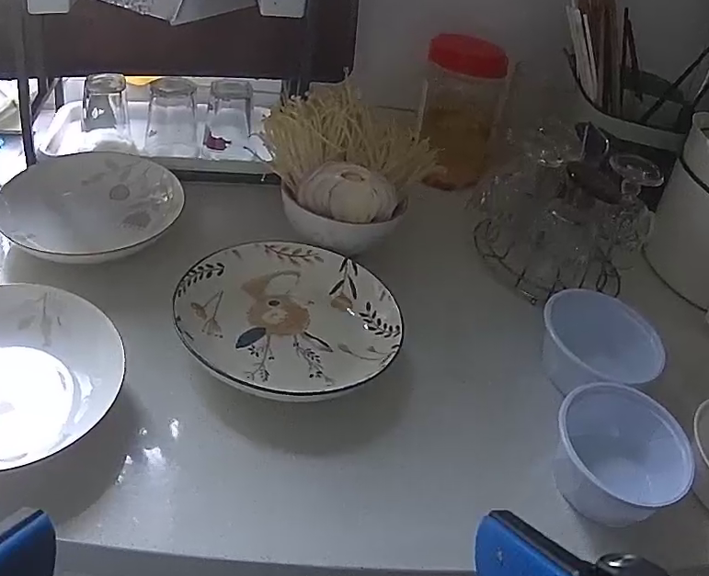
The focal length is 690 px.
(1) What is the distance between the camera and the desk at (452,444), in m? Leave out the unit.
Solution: 0.505
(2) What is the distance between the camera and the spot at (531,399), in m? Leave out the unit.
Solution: 0.561
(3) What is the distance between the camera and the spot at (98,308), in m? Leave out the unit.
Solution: 0.547
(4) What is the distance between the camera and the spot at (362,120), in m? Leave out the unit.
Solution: 0.650
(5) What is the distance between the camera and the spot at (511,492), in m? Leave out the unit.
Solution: 0.480
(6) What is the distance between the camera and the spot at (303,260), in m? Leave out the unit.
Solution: 0.611
